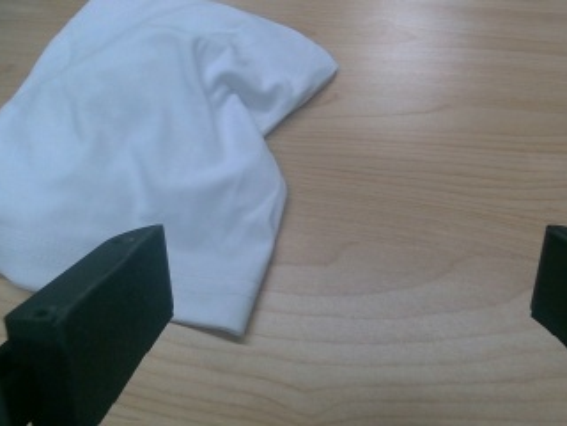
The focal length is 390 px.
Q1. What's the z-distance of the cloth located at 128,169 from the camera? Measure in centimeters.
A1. 19.1 cm.

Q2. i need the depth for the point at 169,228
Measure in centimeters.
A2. 18.5 cm.

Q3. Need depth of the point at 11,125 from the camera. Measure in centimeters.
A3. 20.7 cm.

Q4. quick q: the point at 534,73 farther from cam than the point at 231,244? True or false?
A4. True.

